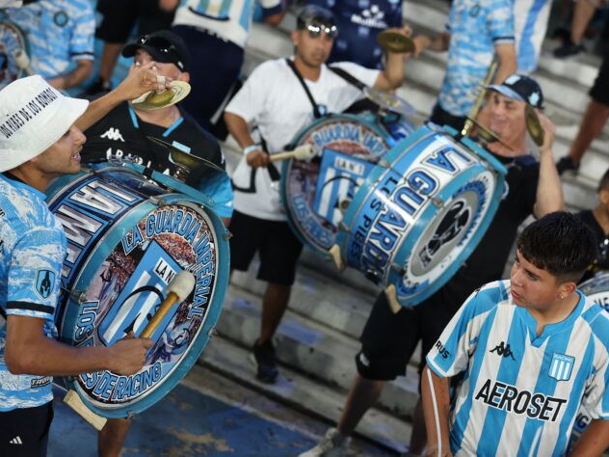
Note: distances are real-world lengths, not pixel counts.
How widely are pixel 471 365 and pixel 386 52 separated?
10.6 feet

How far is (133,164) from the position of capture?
370 cm

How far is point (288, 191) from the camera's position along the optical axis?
5.75 meters

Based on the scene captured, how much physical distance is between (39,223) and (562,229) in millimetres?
1760

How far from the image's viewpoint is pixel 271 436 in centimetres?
550

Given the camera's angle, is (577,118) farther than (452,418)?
Yes

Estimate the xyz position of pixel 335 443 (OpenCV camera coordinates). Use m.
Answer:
(0.18, 1.23, 5.33)

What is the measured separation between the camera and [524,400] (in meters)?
3.45

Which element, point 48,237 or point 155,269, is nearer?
point 48,237

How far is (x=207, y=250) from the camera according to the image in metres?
3.75

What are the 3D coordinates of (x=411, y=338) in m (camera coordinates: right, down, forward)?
(0.59, 0.61, 5.17)

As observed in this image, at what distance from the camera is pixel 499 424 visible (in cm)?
347

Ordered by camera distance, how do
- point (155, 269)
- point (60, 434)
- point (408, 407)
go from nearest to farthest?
point (155, 269)
point (60, 434)
point (408, 407)

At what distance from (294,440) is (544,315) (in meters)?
2.49

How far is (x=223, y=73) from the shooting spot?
6.68 metres

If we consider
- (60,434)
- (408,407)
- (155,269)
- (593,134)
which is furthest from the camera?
(593,134)

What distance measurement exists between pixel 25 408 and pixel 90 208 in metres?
0.72

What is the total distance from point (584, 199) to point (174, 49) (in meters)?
3.82

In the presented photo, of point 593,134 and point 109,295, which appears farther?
point 593,134

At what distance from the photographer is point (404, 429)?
5884 millimetres

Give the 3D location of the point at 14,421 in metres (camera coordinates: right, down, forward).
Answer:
(-0.99, 0.66, 3.19)

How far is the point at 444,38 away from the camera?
709cm

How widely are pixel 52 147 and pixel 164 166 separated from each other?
1.21m
